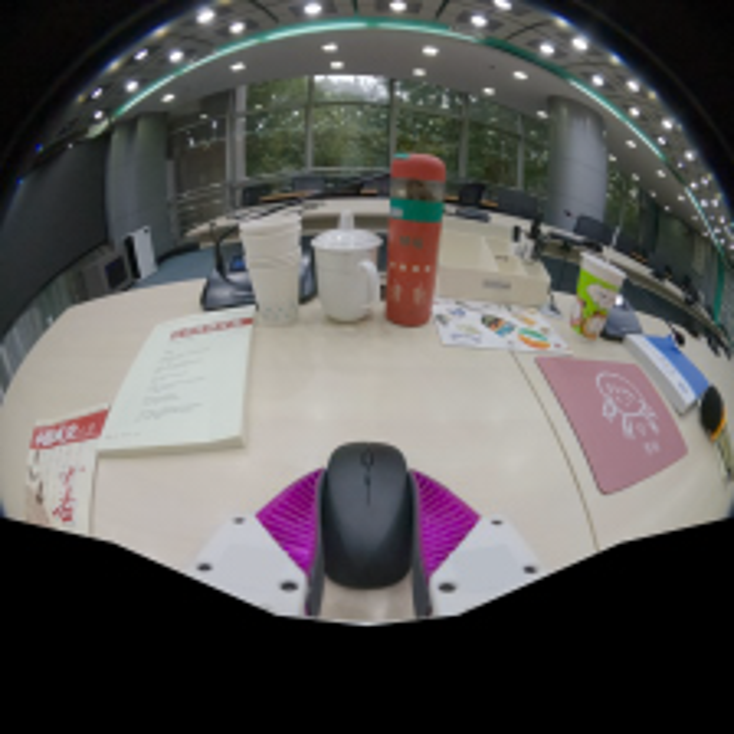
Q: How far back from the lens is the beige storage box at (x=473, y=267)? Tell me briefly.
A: Roughly 46.7 centimeters.
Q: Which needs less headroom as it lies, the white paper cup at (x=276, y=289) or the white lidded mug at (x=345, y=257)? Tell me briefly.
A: The white paper cup is less tall.
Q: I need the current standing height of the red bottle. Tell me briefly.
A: It stands 21.2 centimeters high.
